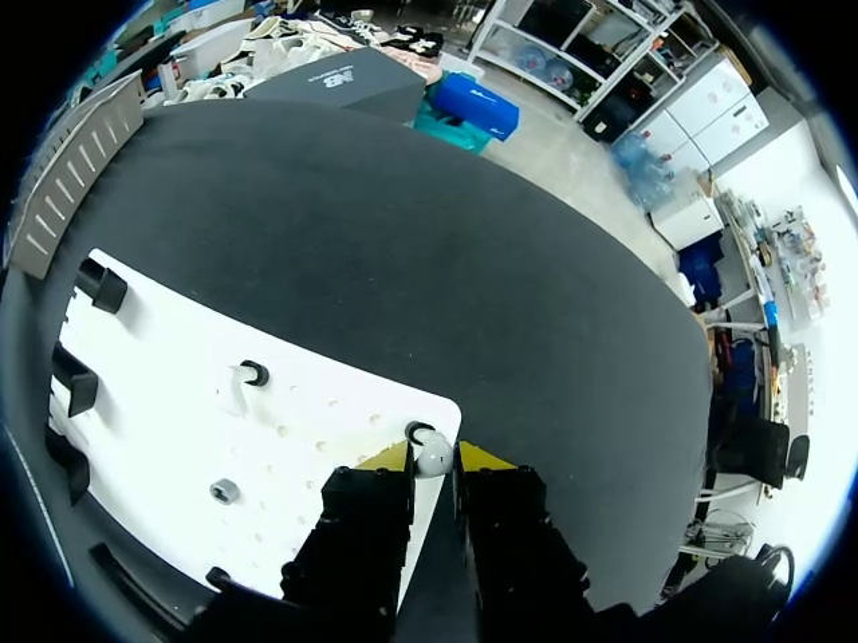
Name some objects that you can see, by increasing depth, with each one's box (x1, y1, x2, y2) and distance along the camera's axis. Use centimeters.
black rubber ring: [240, 360, 269, 387], 10.6 cm
blue plastic box: [432, 74, 519, 141], 74.5 cm
clear plastic water bottle: [611, 131, 650, 169], 166.5 cm

